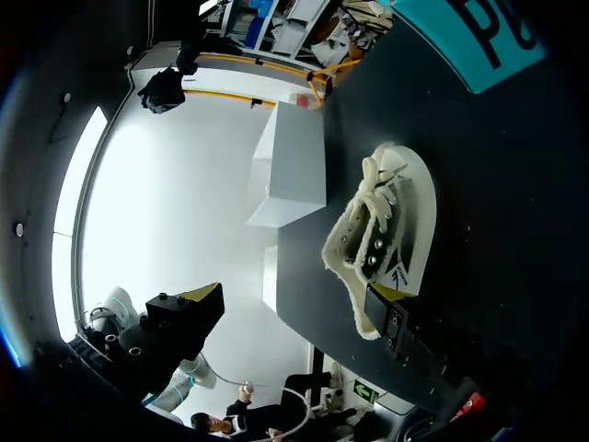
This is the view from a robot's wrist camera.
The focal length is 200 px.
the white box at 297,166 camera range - 45.0 centimeters.
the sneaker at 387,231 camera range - 19.0 centimeters.
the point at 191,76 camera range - 148.0 centimeters.
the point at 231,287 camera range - 149.7 centimeters.
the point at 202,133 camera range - 159.0 centimeters.
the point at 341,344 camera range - 32.2 centimeters.
